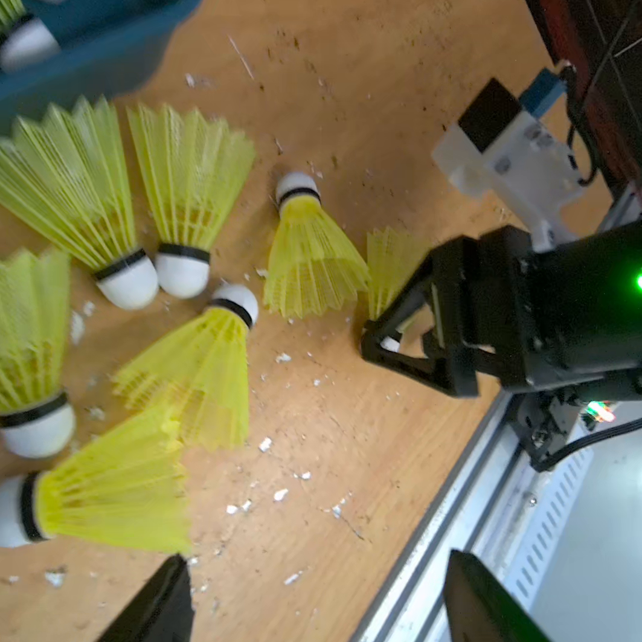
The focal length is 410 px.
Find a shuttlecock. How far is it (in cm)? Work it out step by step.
Location: (195, 159)
Edge pixels: (149, 204), (242, 187)
Size in pixels = √((242 − 149)² + (204 − 187)²) = 95 px
Physical size ≈ 4.8 cm
Depth = focal length × physical size ÷ size in pixels = 410 × 4.8 ÷ 95 = 20.7 cm
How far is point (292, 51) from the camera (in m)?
0.283
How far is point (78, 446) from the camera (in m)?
0.191
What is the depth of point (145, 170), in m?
0.198
